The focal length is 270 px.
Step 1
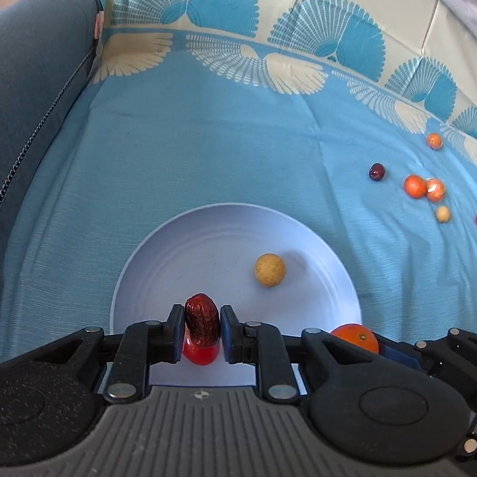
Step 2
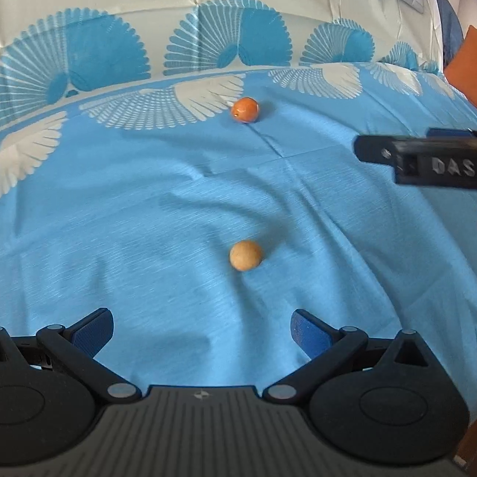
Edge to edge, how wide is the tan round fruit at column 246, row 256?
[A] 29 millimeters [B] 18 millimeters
[A]
